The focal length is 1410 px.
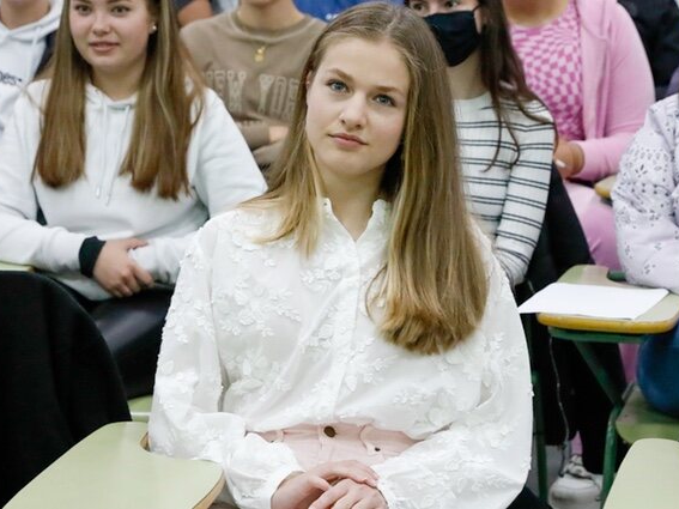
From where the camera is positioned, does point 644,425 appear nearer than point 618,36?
Yes

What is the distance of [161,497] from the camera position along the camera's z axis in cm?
176

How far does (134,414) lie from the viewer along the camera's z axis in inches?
101

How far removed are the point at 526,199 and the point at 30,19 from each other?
1529mm

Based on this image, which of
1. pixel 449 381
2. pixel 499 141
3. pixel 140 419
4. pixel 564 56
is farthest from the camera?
pixel 564 56

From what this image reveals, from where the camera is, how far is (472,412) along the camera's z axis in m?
2.09

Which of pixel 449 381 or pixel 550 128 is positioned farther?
pixel 550 128

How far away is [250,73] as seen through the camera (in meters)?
3.52

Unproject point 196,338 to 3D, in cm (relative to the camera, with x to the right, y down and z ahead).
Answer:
(-21, 12, 207)

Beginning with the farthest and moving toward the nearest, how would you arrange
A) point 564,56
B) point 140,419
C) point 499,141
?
1. point 564,56
2. point 499,141
3. point 140,419

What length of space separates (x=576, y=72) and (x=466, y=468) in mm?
1852

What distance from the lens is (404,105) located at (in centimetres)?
215

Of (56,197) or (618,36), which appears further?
(618,36)

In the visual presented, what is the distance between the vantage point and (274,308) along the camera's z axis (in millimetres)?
2082

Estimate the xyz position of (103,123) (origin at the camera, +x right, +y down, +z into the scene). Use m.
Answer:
(-0.51, -0.28, 3.06)

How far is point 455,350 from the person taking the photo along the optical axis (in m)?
2.08

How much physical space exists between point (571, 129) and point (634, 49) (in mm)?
268

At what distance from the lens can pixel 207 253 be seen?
6.90 ft

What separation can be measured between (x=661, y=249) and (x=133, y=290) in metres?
1.09

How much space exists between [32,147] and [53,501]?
1445mm

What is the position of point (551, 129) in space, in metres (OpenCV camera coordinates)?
(0.47, -0.28, 3.12)

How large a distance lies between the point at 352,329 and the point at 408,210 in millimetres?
206

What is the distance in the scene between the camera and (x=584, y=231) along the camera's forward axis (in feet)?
11.3
